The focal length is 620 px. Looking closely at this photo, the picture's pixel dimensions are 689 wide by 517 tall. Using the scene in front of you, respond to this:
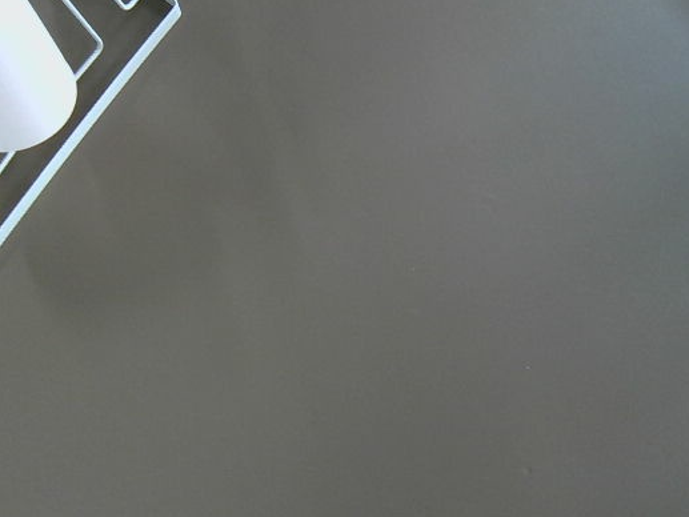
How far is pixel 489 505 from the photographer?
0.41 metres

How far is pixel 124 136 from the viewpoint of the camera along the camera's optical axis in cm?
39.5

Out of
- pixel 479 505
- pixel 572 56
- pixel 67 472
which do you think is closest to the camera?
pixel 67 472

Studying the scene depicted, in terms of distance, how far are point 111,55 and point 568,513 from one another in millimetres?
433

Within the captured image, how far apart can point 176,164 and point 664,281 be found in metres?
0.35

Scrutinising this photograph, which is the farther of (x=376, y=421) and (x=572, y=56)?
(x=572, y=56)

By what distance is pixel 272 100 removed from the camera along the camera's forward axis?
417 millimetres

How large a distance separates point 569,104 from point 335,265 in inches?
8.29

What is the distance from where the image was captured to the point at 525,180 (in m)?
0.44

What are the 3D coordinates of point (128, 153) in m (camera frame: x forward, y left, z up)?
(0.394, 0.138, 0.067)

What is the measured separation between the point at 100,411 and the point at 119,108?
0.19m

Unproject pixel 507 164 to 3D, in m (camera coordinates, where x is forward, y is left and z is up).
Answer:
(0.439, -0.115, 0.067)

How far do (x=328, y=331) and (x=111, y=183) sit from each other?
0.17m

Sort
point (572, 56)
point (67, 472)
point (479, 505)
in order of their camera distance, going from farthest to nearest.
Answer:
point (572, 56), point (479, 505), point (67, 472)

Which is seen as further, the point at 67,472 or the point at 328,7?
the point at 328,7

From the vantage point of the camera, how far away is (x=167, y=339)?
0.39 metres

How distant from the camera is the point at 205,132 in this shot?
0.41 metres

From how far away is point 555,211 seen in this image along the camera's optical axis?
17.39 inches

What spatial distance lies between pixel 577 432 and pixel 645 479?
60mm

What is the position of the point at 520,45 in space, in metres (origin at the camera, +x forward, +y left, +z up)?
(0.450, -0.128, 0.155)

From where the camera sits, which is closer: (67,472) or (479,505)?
(67,472)

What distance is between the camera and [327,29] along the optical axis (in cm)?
42.9

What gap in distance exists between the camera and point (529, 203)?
1.440 feet
